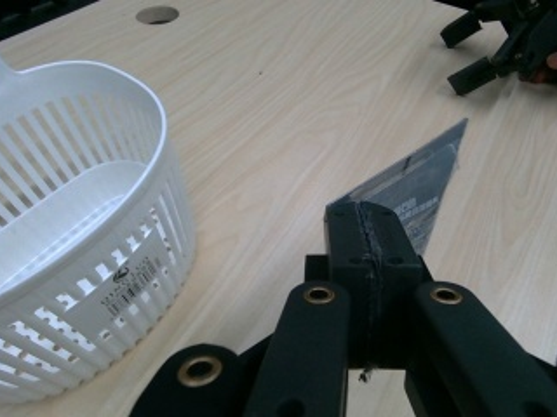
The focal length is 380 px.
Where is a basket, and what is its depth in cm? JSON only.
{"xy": [68, 285], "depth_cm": 14.0}
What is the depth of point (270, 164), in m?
0.31
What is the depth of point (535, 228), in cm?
28.2
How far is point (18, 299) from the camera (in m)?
0.13
